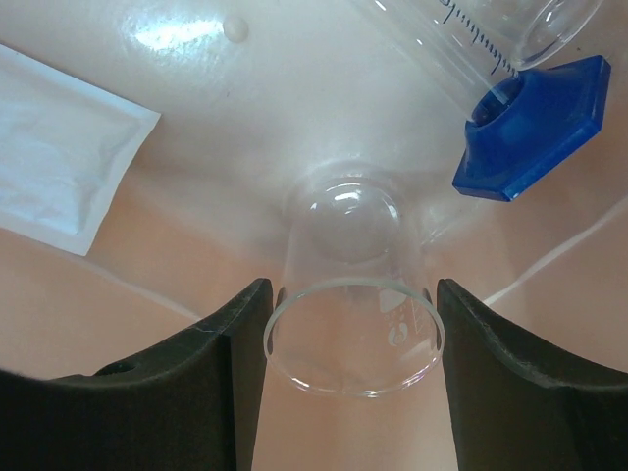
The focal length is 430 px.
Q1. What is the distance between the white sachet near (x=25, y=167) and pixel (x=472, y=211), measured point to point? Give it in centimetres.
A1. Approximately 16.5 cm.

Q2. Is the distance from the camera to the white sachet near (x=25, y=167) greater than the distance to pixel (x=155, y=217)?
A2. no

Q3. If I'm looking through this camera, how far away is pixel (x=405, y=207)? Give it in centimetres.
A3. About 18.0 cm.

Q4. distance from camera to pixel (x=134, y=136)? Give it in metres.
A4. Looks like 0.167 m.

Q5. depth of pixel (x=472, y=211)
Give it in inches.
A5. Pixel (x=472, y=211) sits about 6.9 in away.

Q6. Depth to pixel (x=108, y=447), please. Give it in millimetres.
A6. Roughly 57 mm from the viewpoint.

